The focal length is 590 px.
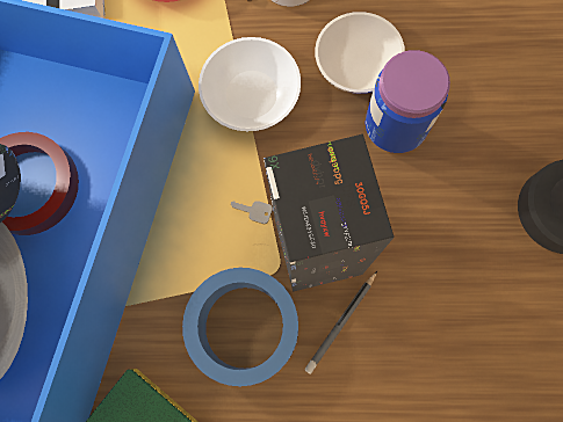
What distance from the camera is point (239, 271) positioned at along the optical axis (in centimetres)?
53.6

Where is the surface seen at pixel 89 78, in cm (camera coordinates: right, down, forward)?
(-20.9, -14.5, 63.3)

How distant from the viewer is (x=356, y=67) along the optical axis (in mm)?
627

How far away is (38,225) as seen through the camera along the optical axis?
0.575 meters

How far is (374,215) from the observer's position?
0.389 metres

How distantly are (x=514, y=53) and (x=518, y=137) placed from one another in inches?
3.71

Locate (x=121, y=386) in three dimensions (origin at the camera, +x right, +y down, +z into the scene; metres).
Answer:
(-0.146, 0.160, 0.539)

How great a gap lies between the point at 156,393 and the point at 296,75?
1.100 ft

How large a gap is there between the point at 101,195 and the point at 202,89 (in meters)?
0.150

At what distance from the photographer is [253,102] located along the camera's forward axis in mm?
620

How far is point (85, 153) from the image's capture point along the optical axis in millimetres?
614

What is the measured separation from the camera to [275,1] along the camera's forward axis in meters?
0.644

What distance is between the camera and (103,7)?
65.5cm

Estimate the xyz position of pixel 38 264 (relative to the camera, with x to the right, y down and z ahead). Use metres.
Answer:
(-0.244, 0.054, 0.588)

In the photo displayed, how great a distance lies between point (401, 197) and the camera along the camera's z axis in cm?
59.7
